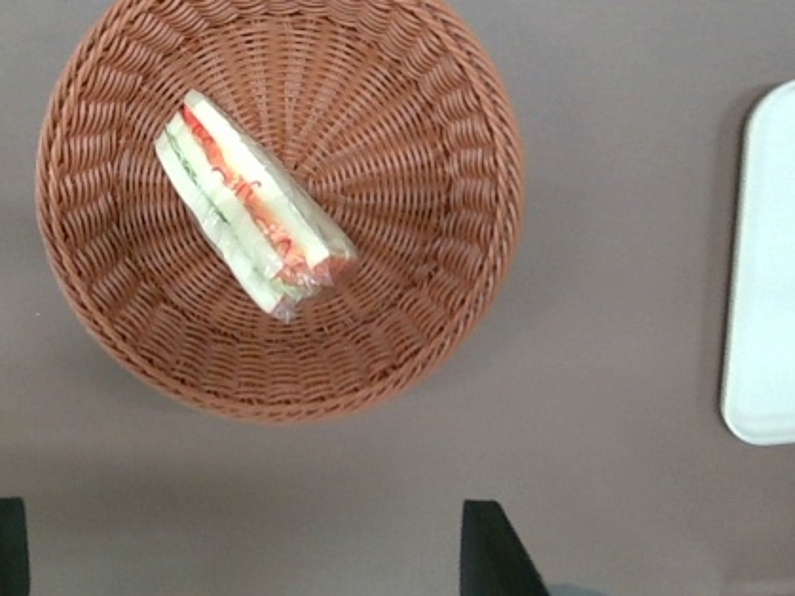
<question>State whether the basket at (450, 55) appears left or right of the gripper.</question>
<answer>right</answer>
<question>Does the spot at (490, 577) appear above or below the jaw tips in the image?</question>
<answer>Below</answer>
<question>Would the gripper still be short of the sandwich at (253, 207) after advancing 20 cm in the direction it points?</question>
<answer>Yes</answer>
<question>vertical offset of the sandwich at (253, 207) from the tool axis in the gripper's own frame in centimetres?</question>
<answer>up 4.8</answer>
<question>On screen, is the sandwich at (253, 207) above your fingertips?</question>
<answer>Yes</answer>
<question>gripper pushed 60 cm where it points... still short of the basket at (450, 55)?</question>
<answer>No</answer>
